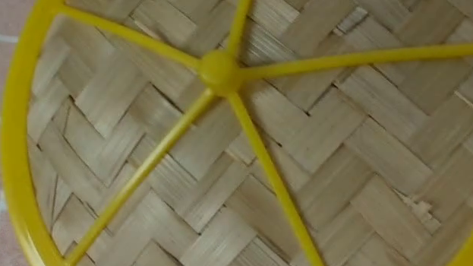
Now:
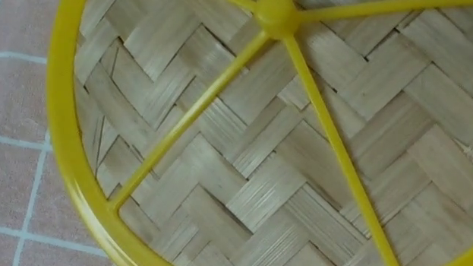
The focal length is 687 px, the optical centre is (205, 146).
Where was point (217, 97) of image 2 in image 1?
[167, 153]
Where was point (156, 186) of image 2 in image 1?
[110, 243]
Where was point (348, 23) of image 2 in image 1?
[289, 79]
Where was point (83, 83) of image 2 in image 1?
[36, 142]
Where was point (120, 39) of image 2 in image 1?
[71, 98]
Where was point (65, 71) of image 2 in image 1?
[18, 128]
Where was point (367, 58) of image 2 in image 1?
[308, 112]
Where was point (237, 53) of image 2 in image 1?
[184, 110]
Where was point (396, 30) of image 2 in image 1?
[334, 86]
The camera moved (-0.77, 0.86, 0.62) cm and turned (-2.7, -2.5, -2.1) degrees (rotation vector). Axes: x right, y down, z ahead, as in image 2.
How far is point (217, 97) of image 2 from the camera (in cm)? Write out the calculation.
Match in image 1: (167, 153)
Lens distortion: small
With the camera's turn undone = (167, 153) rotated by (2.7, 2.5, 2.1) degrees = (197, 120)
Shift in y = 120 - 97 = 23 px
Pixels from centre = 120 - 146 = -26 px
Depth = (focal length × move down - pixels from centre × move ahead) / shift = (687 × 0.86 - (-26) × 0.62) / 23 = (590.82 - (-16.12)) / 23 = 606.94 / 23 = 26.4 cm
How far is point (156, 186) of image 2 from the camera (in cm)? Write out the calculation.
Match in image 1: (110, 243)
Lens distortion: small
With the camera's turn undone = (110, 243) rotated by (2.7, 2.5, 2.1) degrees = (138, 207)
Shift in y = 207 - 186 = 21 px
Pixels from centre = 207 - 146 = 61 px
Depth = (focal length × move down - pixels from centre × move ahead) / shift = (687 × 0.86 - 61 × 0.62) / 21 = (590.82 - 37.82) / 21 = 553 / 21 = 26.3 cm
